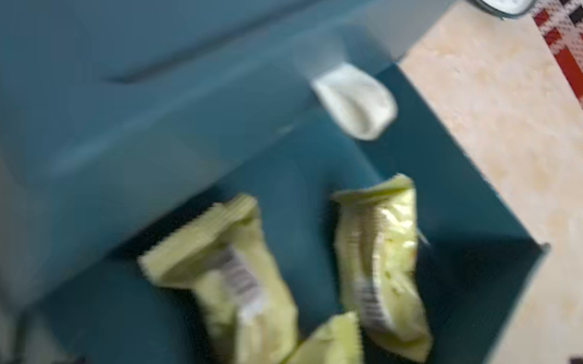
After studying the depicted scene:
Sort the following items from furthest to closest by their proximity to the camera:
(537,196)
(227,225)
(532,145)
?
(532,145) > (537,196) > (227,225)

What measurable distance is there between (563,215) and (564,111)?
14.2cm

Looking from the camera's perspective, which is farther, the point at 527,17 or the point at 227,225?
the point at 527,17

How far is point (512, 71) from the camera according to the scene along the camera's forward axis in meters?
0.553

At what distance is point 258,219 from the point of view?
231 mm

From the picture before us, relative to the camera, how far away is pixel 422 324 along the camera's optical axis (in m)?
0.241

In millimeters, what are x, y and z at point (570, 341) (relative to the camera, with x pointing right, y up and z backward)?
(229, -119, -426)

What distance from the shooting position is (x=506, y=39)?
1.895 ft

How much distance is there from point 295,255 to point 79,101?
0.601 ft

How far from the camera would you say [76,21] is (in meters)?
0.087

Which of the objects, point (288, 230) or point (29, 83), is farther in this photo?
point (288, 230)

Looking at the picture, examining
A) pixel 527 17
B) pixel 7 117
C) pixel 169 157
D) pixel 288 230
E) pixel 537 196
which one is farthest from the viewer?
pixel 527 17

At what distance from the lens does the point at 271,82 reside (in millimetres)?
117

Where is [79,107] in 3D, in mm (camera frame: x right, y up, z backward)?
(-32, 11, -81)

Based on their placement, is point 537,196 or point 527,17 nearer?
point 537,196

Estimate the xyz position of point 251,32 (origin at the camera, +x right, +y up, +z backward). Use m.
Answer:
(-0.008, 0.029, -0.102)

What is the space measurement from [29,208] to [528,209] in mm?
467

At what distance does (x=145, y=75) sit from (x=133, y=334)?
14.1cm

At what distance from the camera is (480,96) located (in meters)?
0.508

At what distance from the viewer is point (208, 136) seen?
120 mm

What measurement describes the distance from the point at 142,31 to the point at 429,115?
7.38 inches

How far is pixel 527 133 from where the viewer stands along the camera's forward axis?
0.518 metres

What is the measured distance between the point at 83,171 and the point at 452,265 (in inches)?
9.57
